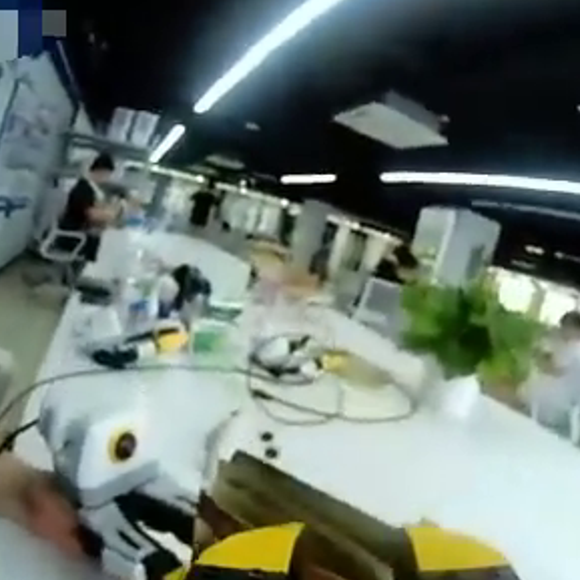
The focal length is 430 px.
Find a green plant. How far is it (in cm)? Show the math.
Pixel: (460, 326)
Endpoints: (472, 283), (472, 374)
Span in the image = 374 − 283 = 91 px
Physical span ≈ 20.9 cm
Distance = focal length × physical span ÷ span in the image = 430 × 20.9 ÷ 91 = 98.8 cm
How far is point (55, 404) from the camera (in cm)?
25.2
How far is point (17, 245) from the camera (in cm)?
392.0
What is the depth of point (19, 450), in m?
0.37
